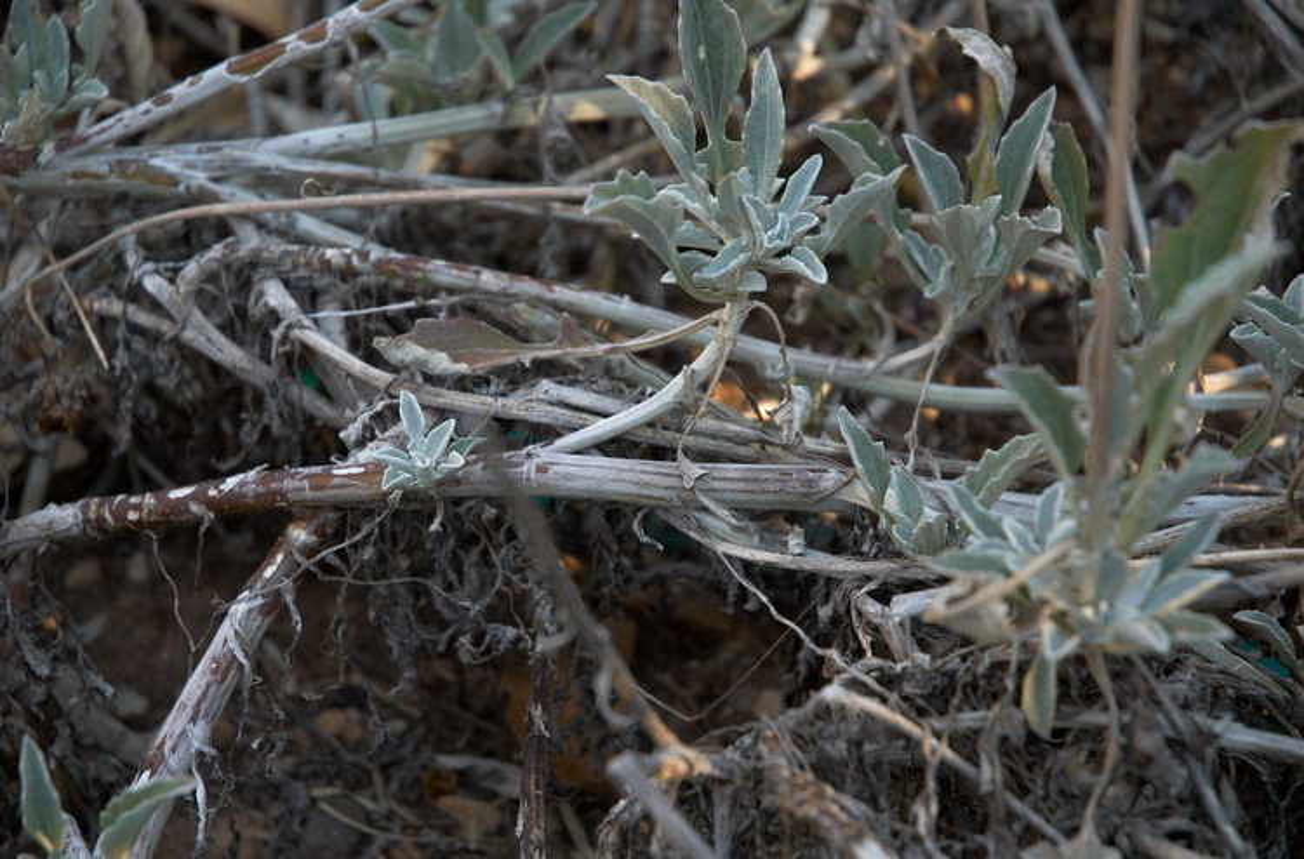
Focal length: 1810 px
the gray-green foliage near (955,214) - width ... 6.2 centimetres
the sunlit leaf near (764,127) width (real) ... 1.0 centimetres
the silvery green leaf near (1070,192) width ... 1.0 centimetres
